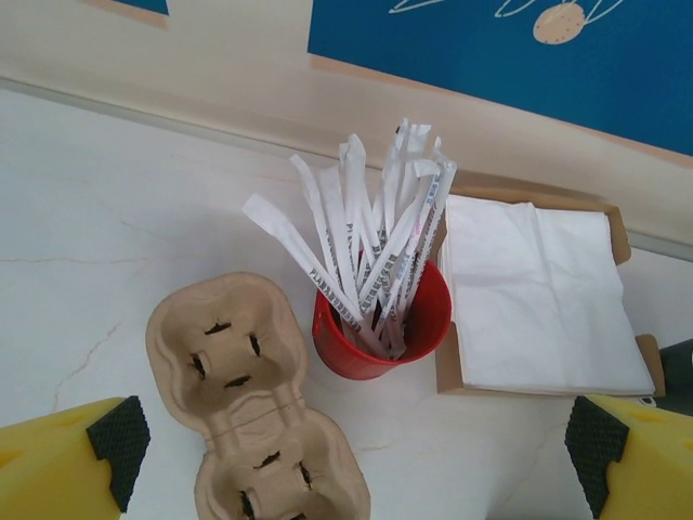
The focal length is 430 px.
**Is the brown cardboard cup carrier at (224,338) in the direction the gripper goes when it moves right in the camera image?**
No.

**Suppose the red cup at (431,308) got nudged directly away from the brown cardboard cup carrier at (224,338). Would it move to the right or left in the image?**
Right.

